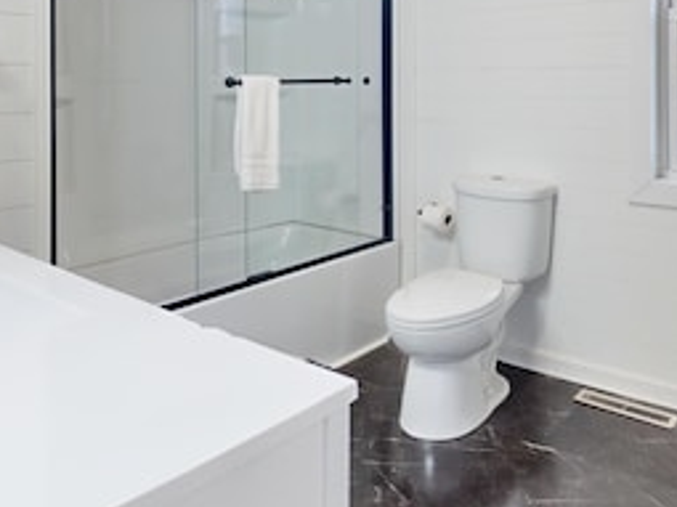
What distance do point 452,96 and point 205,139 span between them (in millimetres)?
974

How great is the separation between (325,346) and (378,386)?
0.28 metres

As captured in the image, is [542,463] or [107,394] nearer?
[107,394]

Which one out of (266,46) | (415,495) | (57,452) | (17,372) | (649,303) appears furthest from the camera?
(266,46)

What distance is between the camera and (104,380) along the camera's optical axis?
0.89 m

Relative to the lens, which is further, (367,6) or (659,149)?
(367,6)

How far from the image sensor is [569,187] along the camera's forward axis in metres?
2.47

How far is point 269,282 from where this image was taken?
259 cm

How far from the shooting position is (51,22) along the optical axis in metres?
1.95

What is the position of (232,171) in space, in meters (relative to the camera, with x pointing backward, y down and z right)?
(-2.83, -0.33, -0.39)

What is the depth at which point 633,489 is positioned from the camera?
6.20 ft

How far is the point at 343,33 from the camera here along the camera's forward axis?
302 cm

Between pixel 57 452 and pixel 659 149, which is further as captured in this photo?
pixel 659 149

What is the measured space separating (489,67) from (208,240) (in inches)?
49.1

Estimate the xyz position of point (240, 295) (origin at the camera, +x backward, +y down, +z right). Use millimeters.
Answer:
(-2467, 132, -309)

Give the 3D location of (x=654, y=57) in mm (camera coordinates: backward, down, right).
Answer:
(-2174, -647, 1046)

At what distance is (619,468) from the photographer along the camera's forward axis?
6.54ft

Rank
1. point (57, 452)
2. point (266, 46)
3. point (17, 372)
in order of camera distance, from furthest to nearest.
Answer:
point (266, 46) > point (17, 372) > point (57, 452)

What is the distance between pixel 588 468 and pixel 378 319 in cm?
118

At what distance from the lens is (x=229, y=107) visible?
8.98 feet

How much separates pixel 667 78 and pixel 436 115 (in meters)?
0.92

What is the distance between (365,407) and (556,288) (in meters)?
0.82

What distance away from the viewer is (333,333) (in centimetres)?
279
